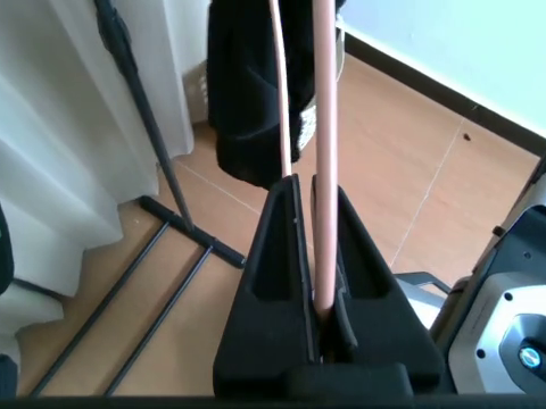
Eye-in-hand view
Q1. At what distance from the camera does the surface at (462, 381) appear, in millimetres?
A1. 285 millimetres.

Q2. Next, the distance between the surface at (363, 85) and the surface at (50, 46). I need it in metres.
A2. 1.18 metres.

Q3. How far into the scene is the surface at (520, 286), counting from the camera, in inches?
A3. 12 inches.

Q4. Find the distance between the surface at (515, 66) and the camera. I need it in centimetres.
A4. 120 centimetres.

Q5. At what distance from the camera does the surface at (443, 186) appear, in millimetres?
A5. 1320 millimetres.

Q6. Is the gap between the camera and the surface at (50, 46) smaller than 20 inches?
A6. No.

